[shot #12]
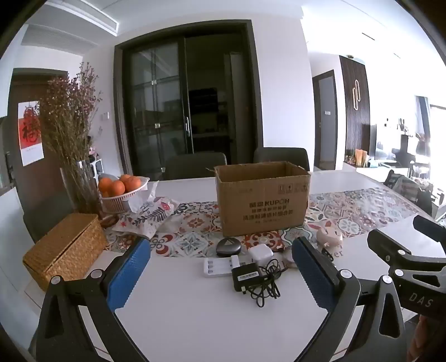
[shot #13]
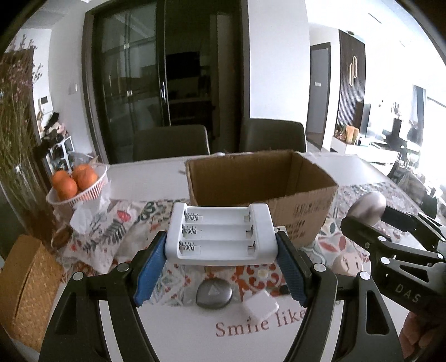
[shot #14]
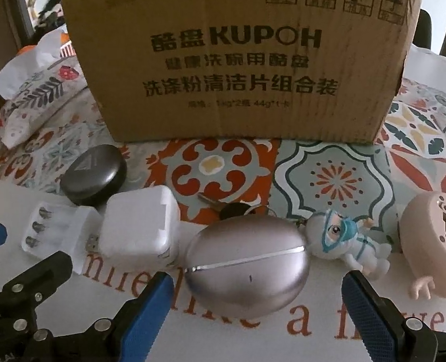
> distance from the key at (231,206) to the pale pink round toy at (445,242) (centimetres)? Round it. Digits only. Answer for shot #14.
13
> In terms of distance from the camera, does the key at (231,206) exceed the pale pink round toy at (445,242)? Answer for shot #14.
Yep.
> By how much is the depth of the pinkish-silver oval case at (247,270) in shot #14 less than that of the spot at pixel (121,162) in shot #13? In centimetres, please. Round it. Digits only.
155
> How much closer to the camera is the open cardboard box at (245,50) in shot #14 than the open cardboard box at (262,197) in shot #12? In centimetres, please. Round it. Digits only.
26
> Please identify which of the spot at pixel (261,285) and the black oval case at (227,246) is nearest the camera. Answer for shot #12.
spot at pixel (261,285)
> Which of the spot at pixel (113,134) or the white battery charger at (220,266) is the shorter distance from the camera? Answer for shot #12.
white battery charger at (220,266)
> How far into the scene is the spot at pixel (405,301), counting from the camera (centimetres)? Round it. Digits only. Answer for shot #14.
10
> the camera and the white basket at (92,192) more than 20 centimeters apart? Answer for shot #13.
Yep.
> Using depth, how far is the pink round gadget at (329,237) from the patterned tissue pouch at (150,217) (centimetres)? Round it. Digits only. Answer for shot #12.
47
